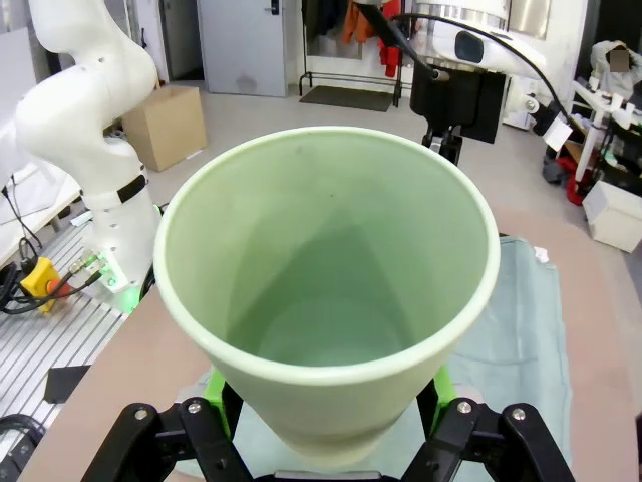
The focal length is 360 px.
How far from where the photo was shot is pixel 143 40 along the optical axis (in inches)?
149.66

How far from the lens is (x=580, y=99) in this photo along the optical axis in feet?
7.454

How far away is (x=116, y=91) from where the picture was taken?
0.424 meters

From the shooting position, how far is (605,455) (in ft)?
0.788

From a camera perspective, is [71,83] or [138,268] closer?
[71,83]

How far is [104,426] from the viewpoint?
0.913 feet

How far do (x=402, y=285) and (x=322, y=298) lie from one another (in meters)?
0.037

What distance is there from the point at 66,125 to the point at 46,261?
313 mm

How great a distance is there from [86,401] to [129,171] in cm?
34.9

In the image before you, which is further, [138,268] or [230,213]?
[138,268]

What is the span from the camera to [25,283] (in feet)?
1.644

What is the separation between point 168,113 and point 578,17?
3796 mm

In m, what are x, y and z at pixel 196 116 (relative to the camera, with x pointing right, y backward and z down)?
(-0.954, -2.447, -0.980)

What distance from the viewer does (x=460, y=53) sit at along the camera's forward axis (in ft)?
0.780

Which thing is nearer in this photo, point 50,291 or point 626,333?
point 50,291

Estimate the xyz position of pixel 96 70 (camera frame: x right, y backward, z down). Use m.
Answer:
(-0.317, -0.390, -0.248)

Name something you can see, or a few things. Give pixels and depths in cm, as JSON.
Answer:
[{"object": "tumbler", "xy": [331, 292], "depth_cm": 15.1}]

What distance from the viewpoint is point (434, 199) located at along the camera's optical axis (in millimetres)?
104
